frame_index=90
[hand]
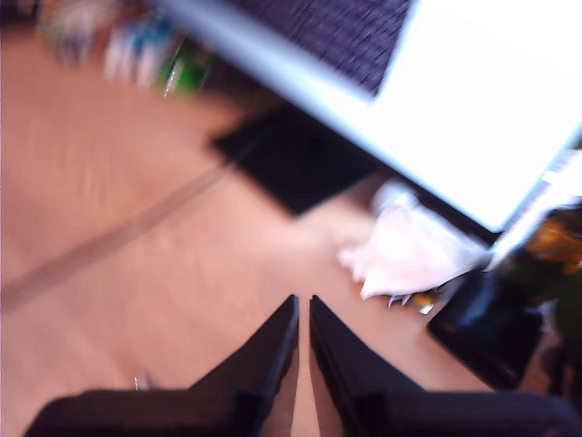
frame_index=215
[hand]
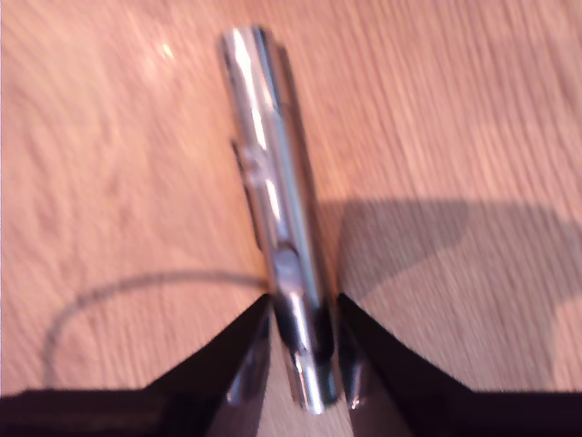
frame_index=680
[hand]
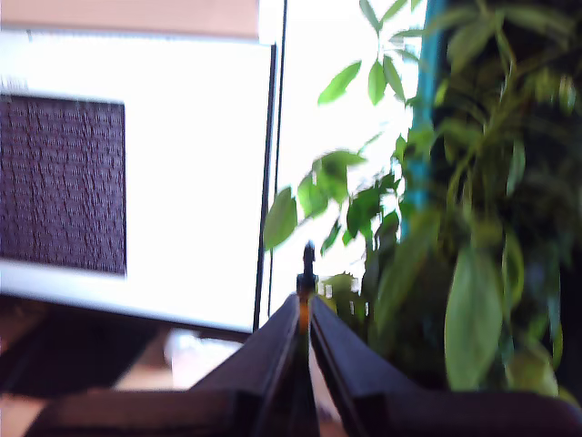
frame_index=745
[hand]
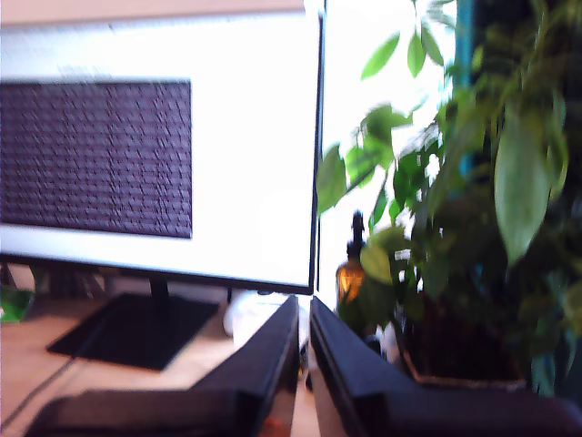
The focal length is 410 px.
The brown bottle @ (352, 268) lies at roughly 0.57 m from the camera.
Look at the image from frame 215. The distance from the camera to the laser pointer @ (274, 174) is 0.11 m.
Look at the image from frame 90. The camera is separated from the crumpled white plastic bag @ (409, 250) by 0.45 m.
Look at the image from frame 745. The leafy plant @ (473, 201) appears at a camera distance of 0.42 m.
